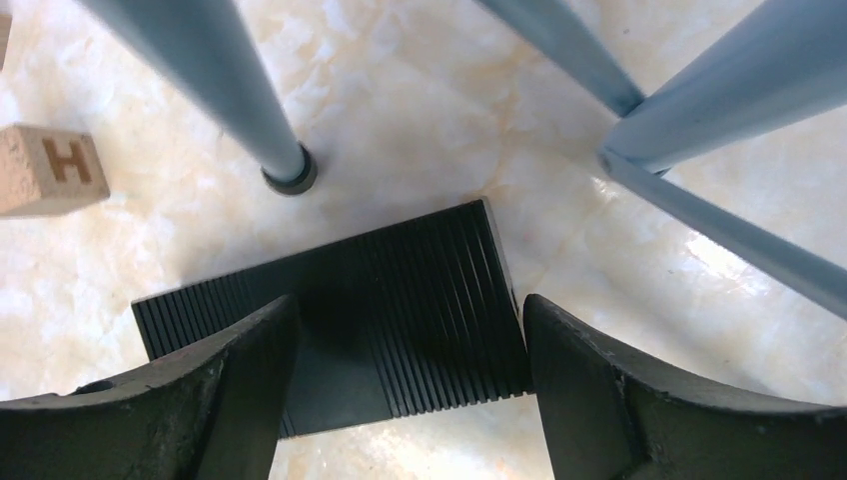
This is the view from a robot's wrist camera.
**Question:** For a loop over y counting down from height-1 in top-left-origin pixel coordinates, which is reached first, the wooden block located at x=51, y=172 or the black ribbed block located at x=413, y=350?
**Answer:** The black ribbed block

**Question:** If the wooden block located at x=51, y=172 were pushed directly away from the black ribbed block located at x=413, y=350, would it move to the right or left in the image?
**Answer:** Left

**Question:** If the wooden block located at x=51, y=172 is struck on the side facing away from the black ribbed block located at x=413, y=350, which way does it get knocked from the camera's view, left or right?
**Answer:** Right

